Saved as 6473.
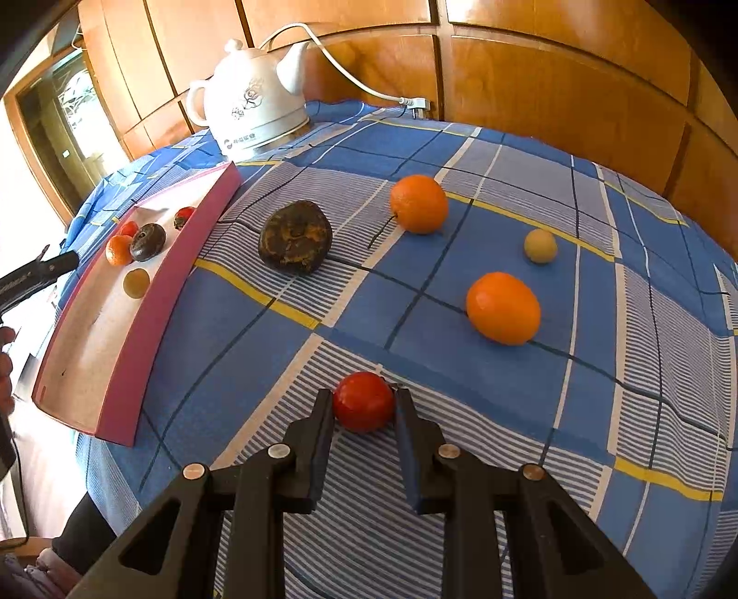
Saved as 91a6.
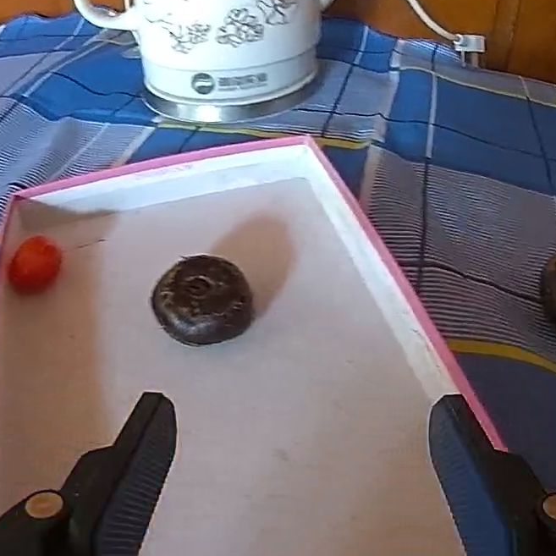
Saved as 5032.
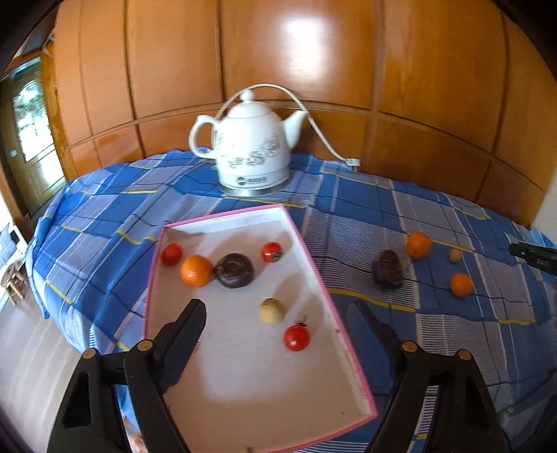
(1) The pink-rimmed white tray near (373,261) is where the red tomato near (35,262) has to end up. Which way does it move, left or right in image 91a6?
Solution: Right.
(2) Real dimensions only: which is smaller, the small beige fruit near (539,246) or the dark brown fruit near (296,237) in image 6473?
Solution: The small beige fruit.
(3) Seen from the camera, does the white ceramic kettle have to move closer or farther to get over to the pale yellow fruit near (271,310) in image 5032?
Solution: Closer.
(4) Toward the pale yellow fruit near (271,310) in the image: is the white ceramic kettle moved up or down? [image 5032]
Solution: Down.
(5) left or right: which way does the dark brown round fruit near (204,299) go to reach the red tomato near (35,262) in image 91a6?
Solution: Left.
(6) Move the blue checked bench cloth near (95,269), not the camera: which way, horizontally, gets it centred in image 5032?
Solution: Right.
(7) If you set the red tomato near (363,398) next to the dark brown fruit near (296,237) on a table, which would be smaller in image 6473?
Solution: The red tomato.
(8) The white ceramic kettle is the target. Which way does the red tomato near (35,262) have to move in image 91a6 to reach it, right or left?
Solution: Right.
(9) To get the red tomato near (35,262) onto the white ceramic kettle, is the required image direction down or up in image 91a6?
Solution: Up.
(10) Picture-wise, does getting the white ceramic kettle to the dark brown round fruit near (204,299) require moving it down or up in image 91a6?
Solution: Down.
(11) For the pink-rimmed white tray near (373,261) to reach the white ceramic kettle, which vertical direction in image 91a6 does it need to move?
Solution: Up.
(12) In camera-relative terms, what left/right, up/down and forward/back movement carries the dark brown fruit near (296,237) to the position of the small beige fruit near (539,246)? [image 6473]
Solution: 15.7 cm to the right / 0.2 cm down / 1.1 cm back.
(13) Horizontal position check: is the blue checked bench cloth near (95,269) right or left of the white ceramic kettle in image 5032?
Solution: Left.
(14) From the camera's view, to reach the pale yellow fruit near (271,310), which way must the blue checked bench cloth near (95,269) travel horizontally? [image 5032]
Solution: Right.
